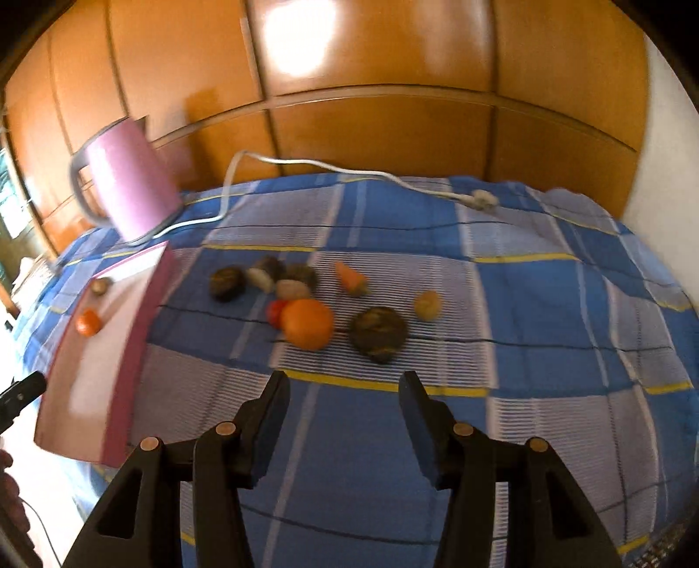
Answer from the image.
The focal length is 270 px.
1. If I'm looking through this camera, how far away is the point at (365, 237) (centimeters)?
About 30.7 centimeters from the camera.
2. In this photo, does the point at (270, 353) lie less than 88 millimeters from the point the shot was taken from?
No
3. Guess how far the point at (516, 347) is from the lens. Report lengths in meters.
It's 0.191 meters away.
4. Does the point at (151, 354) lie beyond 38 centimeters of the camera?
No
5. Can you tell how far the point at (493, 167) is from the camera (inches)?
The depth is 14.9 inches.
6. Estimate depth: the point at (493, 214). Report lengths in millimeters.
Approximately 318 millimeters.
